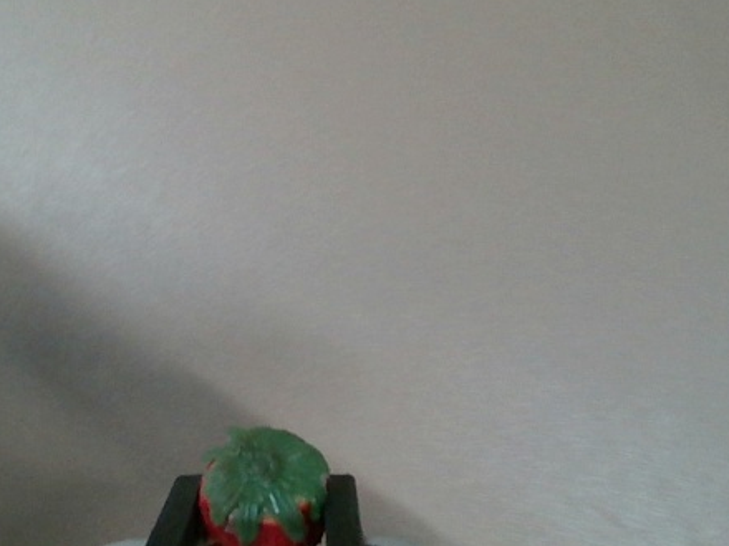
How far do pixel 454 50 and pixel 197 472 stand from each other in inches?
6.96

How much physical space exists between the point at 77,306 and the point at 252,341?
6.5 cm

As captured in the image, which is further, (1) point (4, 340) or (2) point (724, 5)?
(2) point (724, 5)

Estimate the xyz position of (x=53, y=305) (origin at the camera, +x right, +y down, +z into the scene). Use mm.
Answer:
(-112, 12, 222)

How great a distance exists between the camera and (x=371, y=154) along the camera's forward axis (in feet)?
0.765

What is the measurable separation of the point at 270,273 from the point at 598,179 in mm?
119

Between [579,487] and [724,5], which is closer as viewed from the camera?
[579,487]

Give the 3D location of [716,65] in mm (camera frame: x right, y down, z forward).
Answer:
(125, -74, 240)

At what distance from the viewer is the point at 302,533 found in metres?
0.142

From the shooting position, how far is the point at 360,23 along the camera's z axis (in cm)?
24.5

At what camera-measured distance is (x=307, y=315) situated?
0.724ft

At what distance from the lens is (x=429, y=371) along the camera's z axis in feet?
0.709

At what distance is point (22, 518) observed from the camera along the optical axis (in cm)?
20.5

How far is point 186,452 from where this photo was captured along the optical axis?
0.210 m

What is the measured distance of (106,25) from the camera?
0.809 ft

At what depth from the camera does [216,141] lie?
23.5 centimetres

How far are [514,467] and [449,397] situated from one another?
0.097 ft

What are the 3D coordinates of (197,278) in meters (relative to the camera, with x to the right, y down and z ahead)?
(-0.059, 0.002, 0.224)

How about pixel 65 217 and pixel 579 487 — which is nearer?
pixel 579 487

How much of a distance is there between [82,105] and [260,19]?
7.7 cm
